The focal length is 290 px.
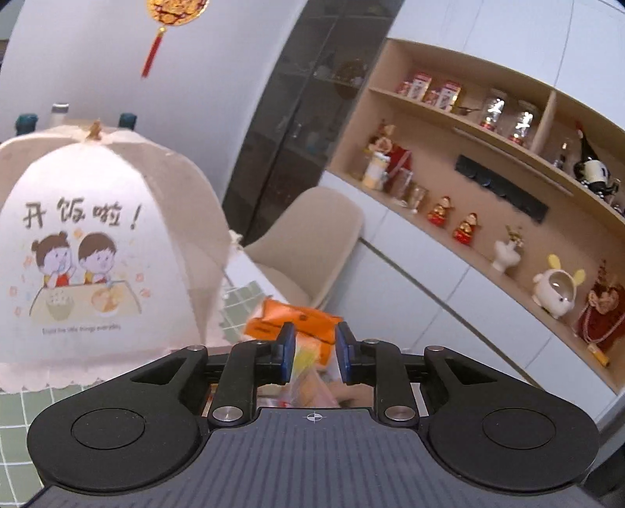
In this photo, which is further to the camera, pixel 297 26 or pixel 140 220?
pixel 297 26

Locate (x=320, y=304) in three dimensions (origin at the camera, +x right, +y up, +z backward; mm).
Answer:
(33, -197, -1224)

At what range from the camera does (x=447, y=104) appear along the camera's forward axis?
3.755 ft

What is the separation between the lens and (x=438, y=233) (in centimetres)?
112.4

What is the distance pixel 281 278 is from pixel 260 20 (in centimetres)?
164.1

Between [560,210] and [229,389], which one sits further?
[560,210]

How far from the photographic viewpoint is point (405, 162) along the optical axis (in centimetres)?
136.5

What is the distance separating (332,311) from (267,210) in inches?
29.58

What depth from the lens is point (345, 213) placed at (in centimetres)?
126.3

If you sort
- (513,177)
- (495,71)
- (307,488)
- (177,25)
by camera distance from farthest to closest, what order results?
(177,25), (513,177), (495,71), (307,488)

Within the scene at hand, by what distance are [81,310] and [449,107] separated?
148.6cm

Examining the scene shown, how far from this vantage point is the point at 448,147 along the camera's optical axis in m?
1.228

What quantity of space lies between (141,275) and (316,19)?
1879 millimetres

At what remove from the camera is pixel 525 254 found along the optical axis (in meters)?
1.014

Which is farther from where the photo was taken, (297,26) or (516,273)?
(297,26)

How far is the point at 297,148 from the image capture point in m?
1.576

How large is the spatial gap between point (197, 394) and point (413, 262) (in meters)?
1.130

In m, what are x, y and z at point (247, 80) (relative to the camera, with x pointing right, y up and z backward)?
(-0.438, 1.183, -1.658)

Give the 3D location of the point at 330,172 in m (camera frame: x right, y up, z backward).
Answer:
(0.083, 0.414, -1.386)

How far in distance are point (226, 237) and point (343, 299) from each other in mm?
786

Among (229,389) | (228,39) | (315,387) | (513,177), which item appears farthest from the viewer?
(228,39)

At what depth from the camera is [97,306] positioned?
0.302 meters

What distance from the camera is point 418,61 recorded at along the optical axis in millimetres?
1191
